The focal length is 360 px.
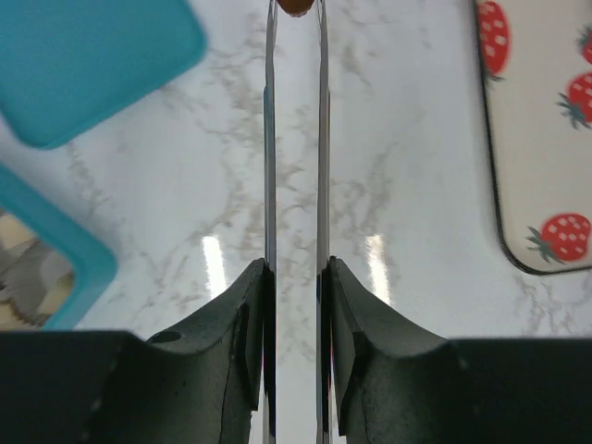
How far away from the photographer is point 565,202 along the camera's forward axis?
33.7 cm

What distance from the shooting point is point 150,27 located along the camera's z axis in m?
0.314

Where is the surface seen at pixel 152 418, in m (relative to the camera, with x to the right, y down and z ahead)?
(-0.018, 0.024, 0.044)

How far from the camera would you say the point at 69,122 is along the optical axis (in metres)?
0.313

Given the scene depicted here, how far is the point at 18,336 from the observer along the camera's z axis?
1.39 inches

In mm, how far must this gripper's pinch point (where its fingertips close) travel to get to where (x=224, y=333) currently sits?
74

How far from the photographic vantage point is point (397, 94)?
33.0 centimetres

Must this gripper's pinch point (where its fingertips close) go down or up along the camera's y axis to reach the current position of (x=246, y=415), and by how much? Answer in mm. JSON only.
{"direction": "down", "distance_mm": 30}

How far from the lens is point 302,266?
0.330m

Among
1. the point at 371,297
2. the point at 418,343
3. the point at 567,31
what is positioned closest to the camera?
the point at 418,343

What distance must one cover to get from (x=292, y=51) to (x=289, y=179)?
0.115 metres

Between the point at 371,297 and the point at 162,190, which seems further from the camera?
the point at 162,190

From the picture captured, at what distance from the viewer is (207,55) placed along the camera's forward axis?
320 mm

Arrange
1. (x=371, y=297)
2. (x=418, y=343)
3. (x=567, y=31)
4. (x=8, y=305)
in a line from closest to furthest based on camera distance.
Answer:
(x=418, y=343), (x=371, y=297), (x=8, y=305), (x=567, y=31)

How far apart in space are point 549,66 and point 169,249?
38.7 cm

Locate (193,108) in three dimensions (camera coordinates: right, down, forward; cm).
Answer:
(-9.5, -10.2, 32.0)

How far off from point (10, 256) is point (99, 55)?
0.186 m

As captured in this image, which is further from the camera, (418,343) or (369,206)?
(369,206)

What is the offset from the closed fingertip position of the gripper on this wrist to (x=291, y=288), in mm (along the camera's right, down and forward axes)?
(-7, 40, 181)

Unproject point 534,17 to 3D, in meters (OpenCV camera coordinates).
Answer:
(0.214, -0.190, 0.330)

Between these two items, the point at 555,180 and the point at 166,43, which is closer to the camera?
the point at 166,43

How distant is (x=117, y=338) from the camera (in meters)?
0.036

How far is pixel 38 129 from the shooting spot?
312 millimetres

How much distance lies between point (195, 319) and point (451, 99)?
1.067ft

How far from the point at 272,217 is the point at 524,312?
0.255 meters

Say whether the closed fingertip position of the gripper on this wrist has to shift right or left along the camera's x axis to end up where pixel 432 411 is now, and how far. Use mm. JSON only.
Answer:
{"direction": "right", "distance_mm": 17}

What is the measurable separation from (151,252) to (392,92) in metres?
0.261
